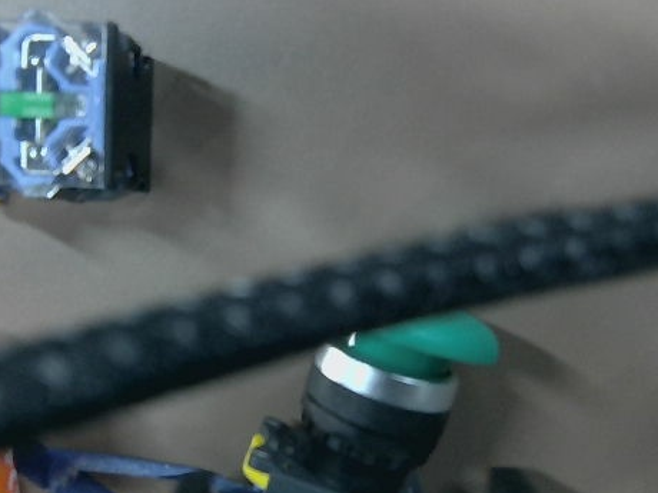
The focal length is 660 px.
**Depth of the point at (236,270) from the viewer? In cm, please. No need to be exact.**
The point at (236,270) sits about 16 cm away.

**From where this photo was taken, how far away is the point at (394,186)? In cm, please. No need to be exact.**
It's roughly 16 cm from the lens.

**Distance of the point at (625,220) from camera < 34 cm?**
Yes.

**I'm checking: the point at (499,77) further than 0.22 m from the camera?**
No.

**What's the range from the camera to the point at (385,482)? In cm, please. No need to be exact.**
Estimated at 13 cm.

